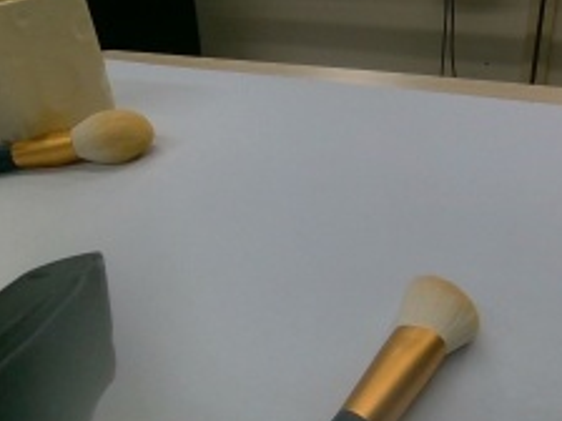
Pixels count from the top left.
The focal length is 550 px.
[INFO] the spot at (417, 28) depth value: 1499 mm
[INFO] sensor-to-spot at (482, 301) distance: 231 mm
[INFO] distance from camera to the spot at (465, 304): 205 mm
[INFO] nearer item, the spot at (86, 244) vs the spot at (510, 337): The spot at (510, 337)
[INFO] distance from camera to the spot at (174, 131): 441 mm
